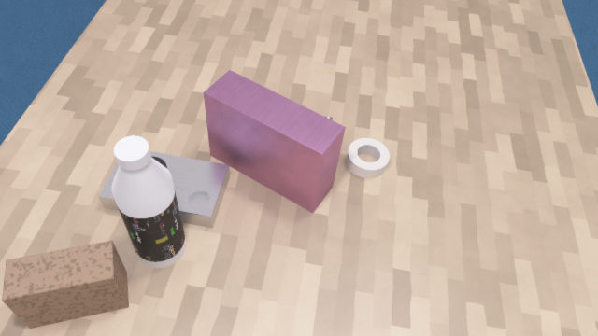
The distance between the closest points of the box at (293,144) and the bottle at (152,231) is 11.3 cm.
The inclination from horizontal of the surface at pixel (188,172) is 0 deg.
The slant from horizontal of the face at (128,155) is 0 deg.
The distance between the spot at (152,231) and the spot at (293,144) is 17.6 cm.
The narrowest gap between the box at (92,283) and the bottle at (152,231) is 1.9 cm.
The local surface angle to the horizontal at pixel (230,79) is 0 deg.
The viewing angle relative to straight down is 39 deg.
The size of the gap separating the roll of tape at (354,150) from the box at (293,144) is 3.8 cm.
